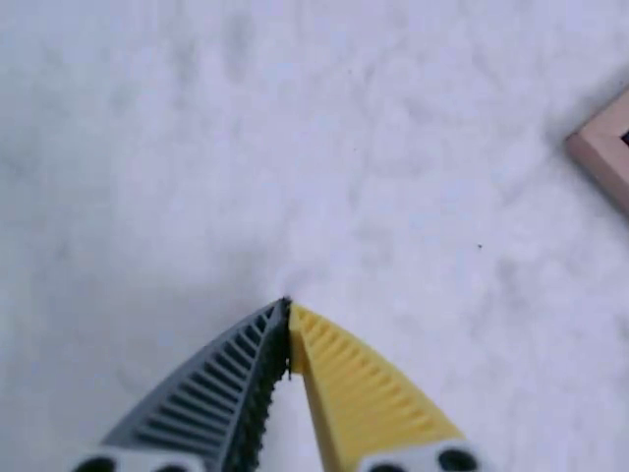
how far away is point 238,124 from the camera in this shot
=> The camera is separated from point 238,124 by 14.7 cm.
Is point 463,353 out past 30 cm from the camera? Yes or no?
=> No
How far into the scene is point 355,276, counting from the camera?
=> Along the camera's viewing axis, point 355,276 is 13.7 cm out.
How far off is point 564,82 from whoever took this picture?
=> From where the picture was taken, point 564,82 is about 14.5 cm away.
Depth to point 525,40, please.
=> The camera sees point 525,40 at a depth of 14.7 cm.
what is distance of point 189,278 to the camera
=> Relative to the camera, point 189,278 sits at a depth of 13.9 cm.
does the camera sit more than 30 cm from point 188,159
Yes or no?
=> No
